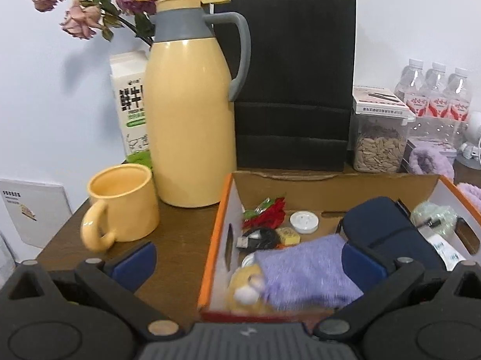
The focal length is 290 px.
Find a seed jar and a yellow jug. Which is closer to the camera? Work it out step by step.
Seed jar: at (378, 144), depth ≈ 51.5 cm
Yellow jug: at (189, 129), depth ≈ 39.8 cm
Compare the depths: 39.8 < 51.5
Closer: yellow jug
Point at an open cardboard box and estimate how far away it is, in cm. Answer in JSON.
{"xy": [218, 223], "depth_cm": 29.7}
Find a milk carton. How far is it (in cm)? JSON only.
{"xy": [132, 102], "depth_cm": 48.5}
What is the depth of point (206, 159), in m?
0.423
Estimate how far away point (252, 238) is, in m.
0.348
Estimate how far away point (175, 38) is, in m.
0.360
